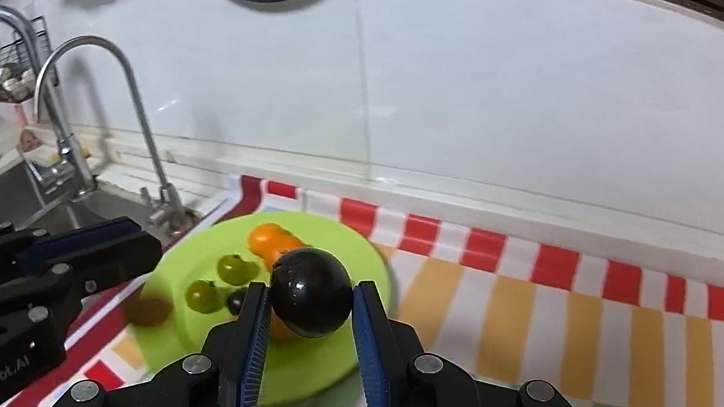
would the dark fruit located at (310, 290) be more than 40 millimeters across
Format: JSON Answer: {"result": false}
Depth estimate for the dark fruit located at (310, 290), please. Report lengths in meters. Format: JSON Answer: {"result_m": 0.11}
